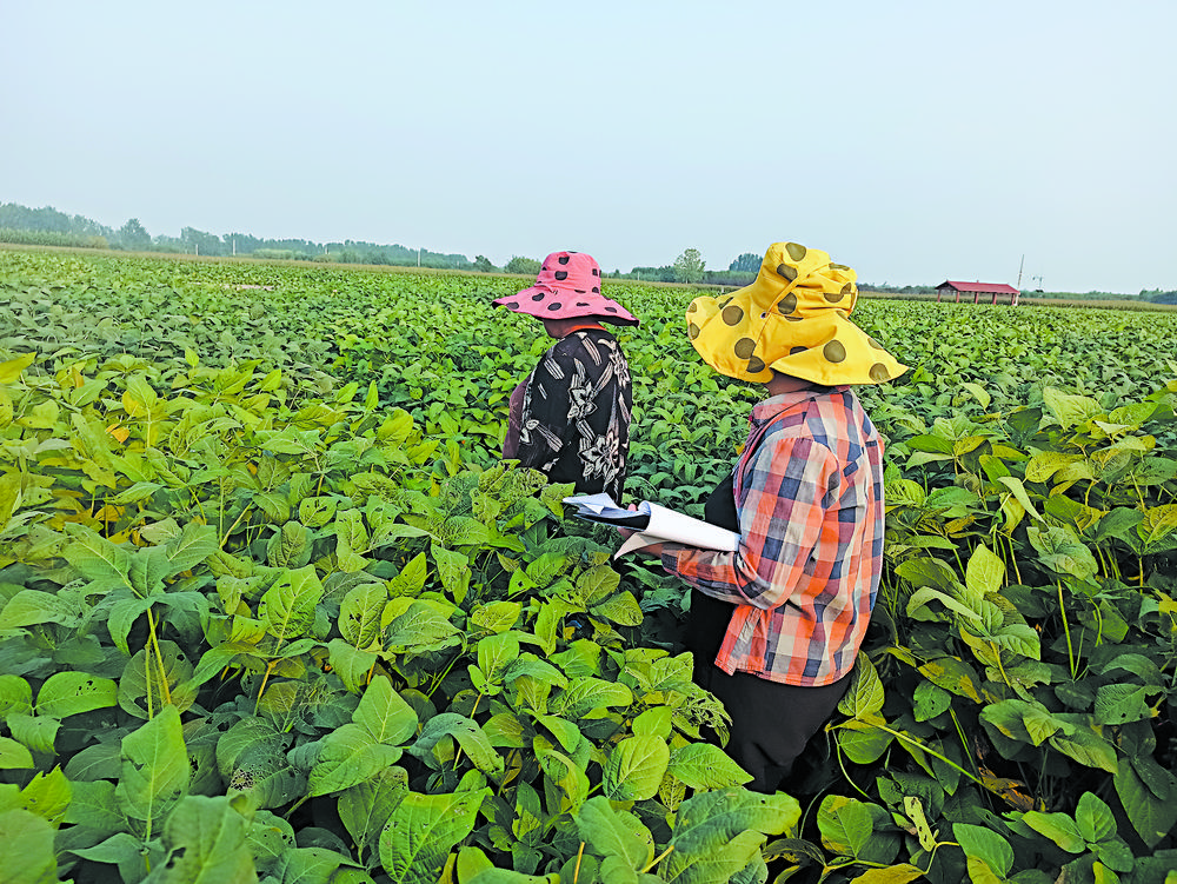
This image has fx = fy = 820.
Question: Let me know the length of the pink polka dot sun hat located at (x=567, y=292).
Answer: 0.46 m

Question: Quick one: is the woman wearing yellow hat located at (x=789, y=506) under 0.18 m wide?
Answer: no

Question: how wide would u say the woman wearing pink hat located at (x=572, y=381) is
Answer: 0.35 m

Question: The woman wearing yellow hat located at (x=789, y=506) or the pink polka dot sun hat located at (x=567, y=292): which one is farther away from the camera?
Answer: the pink polka dot sun hat

Question: nearer the camera? the woman wearing pink hat located at (x=572, y=381) or the white paper located at (x=657, y=525)
Answer: the white paper

Question: Now find how far the pink polka dot sun hat located at (x=567, y=292) is from the woman wearing yellow hat located at (x=789, y=506).
Answer: 1.41 m

Question: Give the true size of the yellow polka dot sun hat located at (x=790, y=325) along its longest axis.
Answer: 0.42 m

